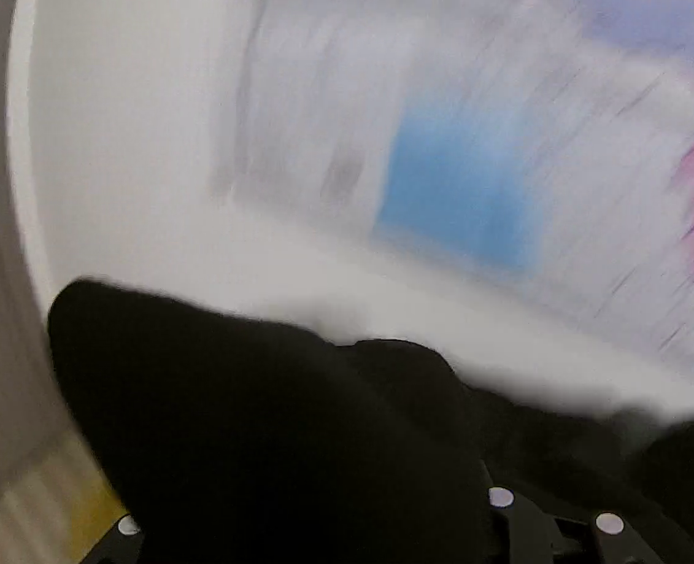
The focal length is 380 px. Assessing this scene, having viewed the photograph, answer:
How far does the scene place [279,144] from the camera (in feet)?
0.907

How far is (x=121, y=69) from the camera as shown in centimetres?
34.6

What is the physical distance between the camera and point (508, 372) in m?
0.246

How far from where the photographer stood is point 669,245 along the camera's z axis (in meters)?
0.160

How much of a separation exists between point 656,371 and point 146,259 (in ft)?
1.744

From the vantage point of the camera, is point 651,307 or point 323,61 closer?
point 651,307

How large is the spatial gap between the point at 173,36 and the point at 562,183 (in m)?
0.365

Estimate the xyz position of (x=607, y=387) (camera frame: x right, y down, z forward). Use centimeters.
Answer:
(17.9, 6.7, 20.8)

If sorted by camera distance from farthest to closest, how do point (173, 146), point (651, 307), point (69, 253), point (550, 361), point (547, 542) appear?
point (69, 253)
point (173, 146)
point (550, 361)
point (651, 307)
point (547, 542)

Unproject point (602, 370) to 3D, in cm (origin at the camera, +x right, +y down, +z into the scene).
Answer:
(17.1, 5.4, 20.7)

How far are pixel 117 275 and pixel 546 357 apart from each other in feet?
1.837

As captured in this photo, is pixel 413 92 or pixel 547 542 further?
pixel 413 92

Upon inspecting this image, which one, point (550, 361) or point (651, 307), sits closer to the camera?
point (651, 307)

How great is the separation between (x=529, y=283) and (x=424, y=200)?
0.084 m

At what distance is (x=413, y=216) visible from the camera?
24.4cm

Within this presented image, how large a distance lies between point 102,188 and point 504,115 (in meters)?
0.510

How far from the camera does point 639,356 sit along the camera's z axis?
0.619ft

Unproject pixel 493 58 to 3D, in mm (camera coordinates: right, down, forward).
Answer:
(81, -132, 180)

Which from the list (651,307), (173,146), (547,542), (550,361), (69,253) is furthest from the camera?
(69,253)

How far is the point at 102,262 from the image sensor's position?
51.7cm

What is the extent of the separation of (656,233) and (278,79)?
275 mm

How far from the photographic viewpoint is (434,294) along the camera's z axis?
25.6 centimetres

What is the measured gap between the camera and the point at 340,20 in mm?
214
